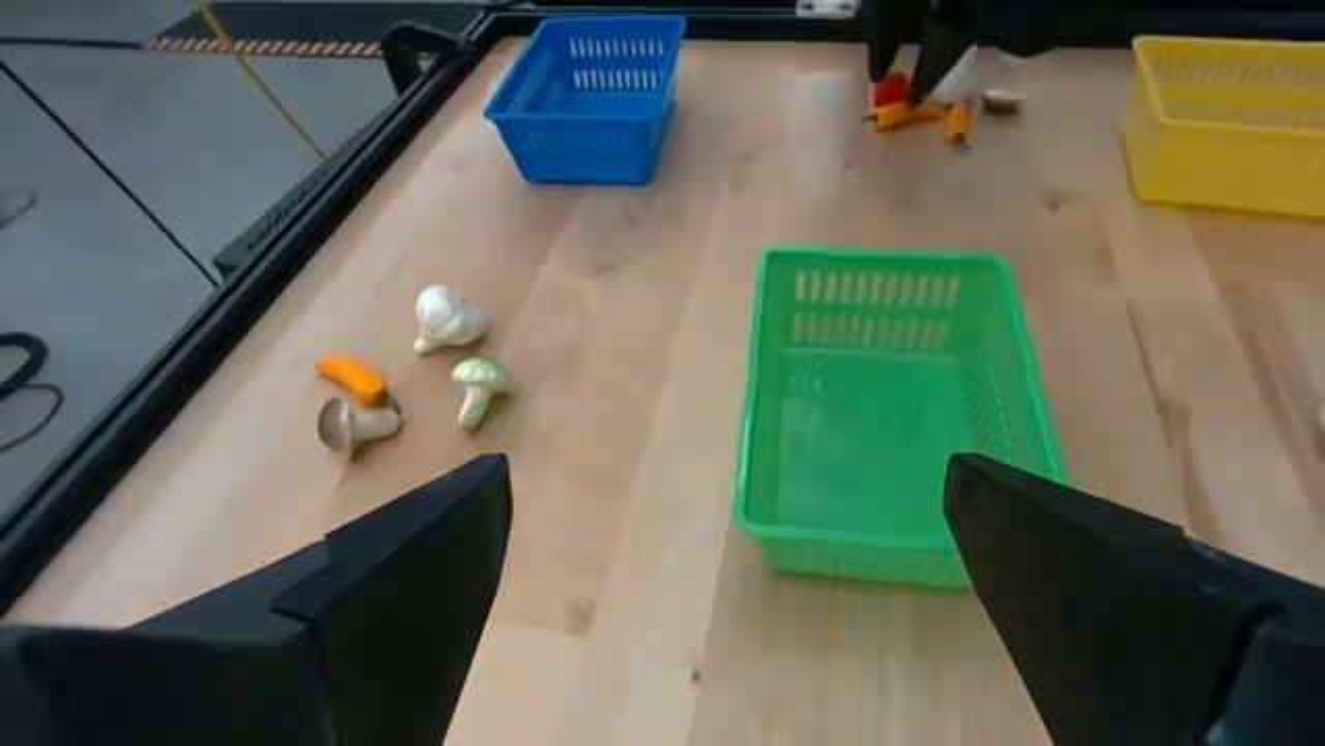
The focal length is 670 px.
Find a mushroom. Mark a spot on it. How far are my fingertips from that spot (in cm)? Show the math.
Where the fingertips would meet: pixel (730, 497), depth ≈ 11.0 cm
Mushroom: pixel (452, 324), depth ≈ 35.4 cm
Ahead = object depth - fingertip depth = 35.4 - 11.0 = 24.4 cm
Right of the fingertips ≈ -12.4 cm
Down from the fingertips ≈ -4.8 cm
Straight-line distance = √(ahead² + right² + down²) = √(24.4² + (-12.4)² + (-4.8)²) = 27.8 cm
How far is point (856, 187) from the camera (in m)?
0.441
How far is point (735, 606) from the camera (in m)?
0.267
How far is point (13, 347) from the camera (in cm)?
172.6
